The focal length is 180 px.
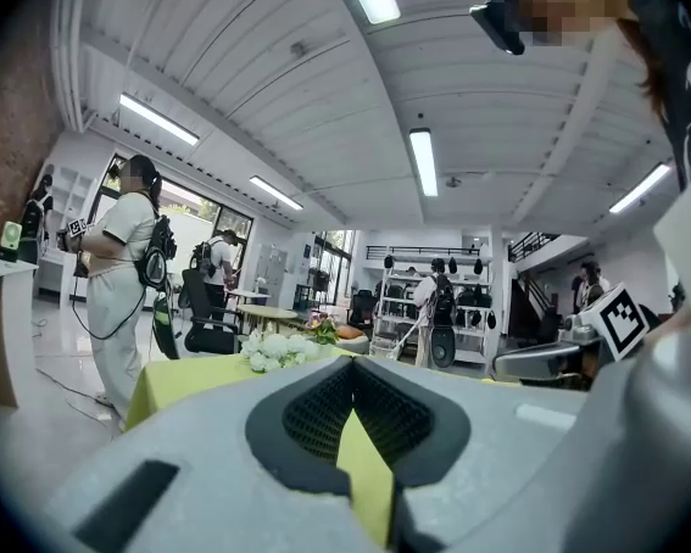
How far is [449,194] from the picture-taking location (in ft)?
9.203

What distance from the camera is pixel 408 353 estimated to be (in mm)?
2474

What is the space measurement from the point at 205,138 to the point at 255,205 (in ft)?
7.336

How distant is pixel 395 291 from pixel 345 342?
139.3cm

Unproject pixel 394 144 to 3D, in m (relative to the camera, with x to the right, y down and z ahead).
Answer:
(0.617, -1.697, 1.988)

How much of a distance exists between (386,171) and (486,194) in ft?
5.914

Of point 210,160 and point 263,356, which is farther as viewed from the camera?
point 210,160

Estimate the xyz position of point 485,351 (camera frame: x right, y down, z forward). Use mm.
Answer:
(2502, 1388, 2711)

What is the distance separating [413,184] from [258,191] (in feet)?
10.937

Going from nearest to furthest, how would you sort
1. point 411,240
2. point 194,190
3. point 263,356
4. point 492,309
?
point 263,356 → point 492,309 → point 194,190 → point 411,240

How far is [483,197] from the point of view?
8.602 ft

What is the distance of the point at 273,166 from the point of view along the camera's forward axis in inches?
101.29

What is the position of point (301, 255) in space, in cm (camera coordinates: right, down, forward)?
(-130.9, -63.1, 538.6)

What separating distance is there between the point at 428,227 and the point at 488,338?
2.504m

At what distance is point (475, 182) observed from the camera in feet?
7.511

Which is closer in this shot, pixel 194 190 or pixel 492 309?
pixel 492 309

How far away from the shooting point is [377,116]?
1.612 meters

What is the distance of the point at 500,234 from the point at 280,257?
514.6 centimetres

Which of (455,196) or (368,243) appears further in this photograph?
(368,243)

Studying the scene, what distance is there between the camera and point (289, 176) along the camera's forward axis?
289.6 cm

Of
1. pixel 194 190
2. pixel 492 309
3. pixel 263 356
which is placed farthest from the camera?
pixel 194 190

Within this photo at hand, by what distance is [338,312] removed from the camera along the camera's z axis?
16.786ft

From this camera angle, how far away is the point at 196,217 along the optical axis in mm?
3409
